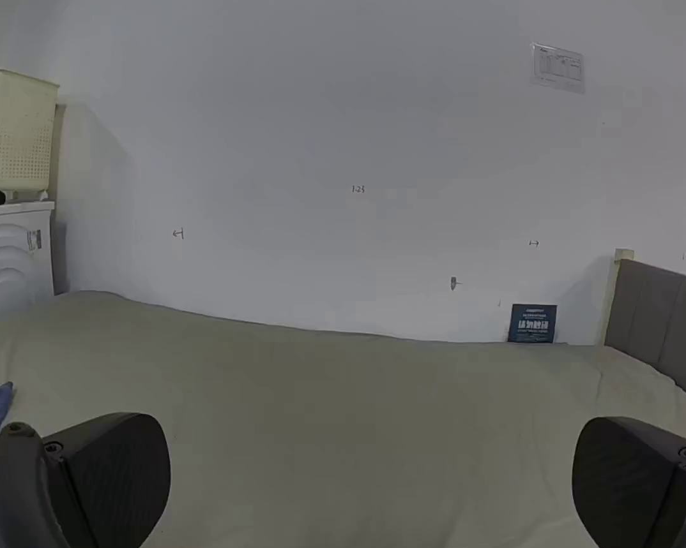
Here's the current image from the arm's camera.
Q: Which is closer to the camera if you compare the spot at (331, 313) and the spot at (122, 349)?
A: the spot at (122, 349)
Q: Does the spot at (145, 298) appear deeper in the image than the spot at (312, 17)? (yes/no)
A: yes
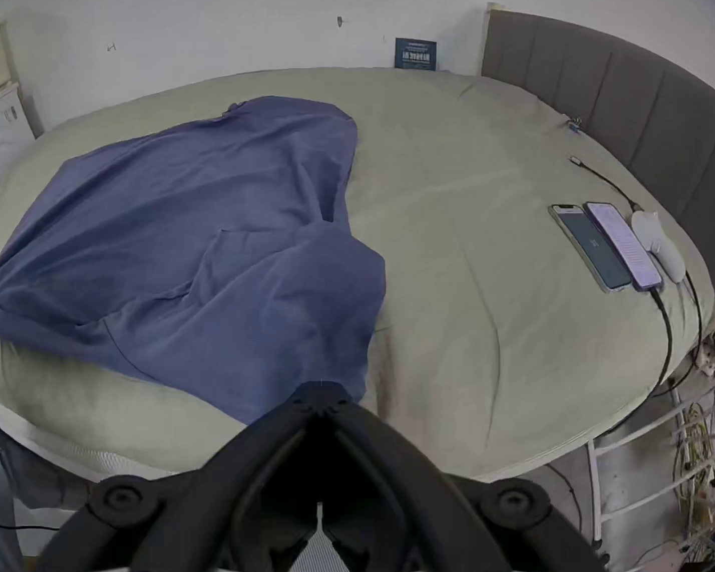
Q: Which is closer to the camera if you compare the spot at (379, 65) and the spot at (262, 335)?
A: the spot at (262, 335)
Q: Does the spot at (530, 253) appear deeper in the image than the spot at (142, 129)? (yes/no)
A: no
